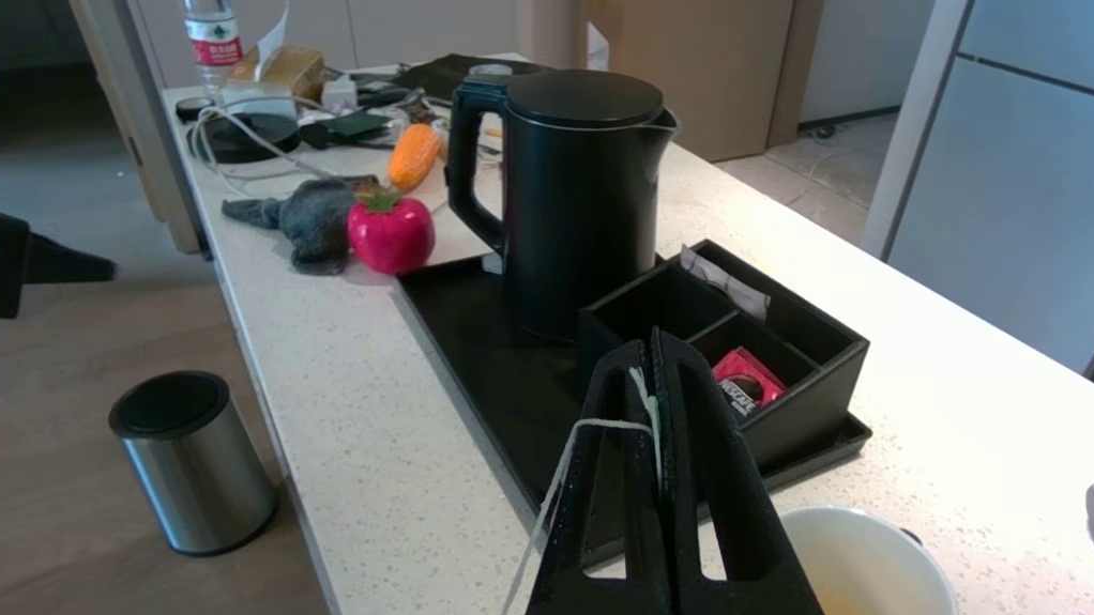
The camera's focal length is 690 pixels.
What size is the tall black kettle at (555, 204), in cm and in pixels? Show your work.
True size ~ 21.2 cm
Opposite edges: (543, 336), (569, 70)
Size in pixels = sqrt((569 - 543)**2 + (336 - 70)**2) = 267 px
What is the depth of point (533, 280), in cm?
56.6
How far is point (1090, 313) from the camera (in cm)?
143.0
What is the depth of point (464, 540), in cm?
42.0
